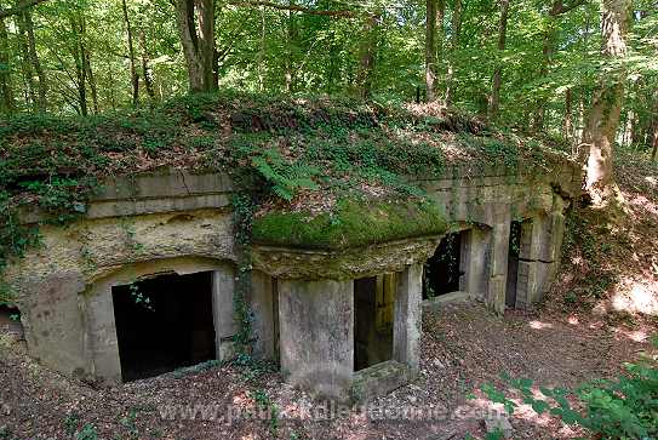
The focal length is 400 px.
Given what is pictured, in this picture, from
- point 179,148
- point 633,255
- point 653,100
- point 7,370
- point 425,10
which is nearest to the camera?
point 7,370

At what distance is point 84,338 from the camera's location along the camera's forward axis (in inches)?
196

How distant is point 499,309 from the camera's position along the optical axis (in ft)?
28.8

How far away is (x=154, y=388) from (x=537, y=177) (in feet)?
27.4

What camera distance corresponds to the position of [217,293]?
581 cm

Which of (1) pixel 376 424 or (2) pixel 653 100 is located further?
(2) pixel 653 100

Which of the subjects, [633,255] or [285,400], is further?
[633,255]

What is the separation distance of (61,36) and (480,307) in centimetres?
1550

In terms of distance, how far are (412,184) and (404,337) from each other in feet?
8.08

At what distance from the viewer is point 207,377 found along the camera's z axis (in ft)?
18.4

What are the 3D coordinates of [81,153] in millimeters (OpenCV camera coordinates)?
(-3042, -820, 5039)

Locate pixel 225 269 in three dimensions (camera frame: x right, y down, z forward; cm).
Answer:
(-148, 71, 581)

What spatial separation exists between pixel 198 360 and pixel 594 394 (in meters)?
7.02

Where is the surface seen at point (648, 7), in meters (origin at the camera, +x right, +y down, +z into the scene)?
(8.52, -5.64, 10.62)

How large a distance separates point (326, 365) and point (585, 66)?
303 inches

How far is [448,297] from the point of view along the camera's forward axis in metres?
8.38

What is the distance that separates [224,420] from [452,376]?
3.54 meters

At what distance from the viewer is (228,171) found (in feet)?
17.9

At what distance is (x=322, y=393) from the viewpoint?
532cm

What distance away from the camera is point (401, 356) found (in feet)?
20.1

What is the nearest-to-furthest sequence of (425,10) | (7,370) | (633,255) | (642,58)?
(7,370) → (642,58) → (633,255) → (425,10)

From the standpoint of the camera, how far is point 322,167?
6108 mm

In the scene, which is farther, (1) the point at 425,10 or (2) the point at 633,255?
(1) the point at 425,10
